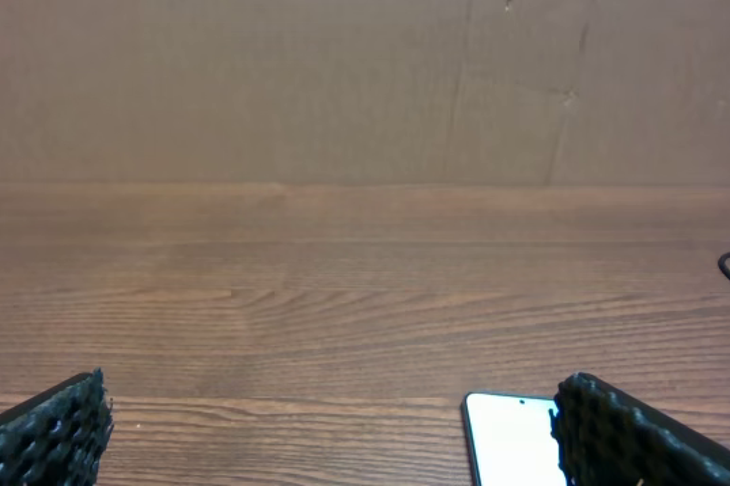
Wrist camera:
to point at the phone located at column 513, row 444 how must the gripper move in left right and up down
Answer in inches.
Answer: right by 4.6 inches, then down by 6.0 inches
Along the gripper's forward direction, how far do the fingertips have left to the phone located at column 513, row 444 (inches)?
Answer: 4.4 inches
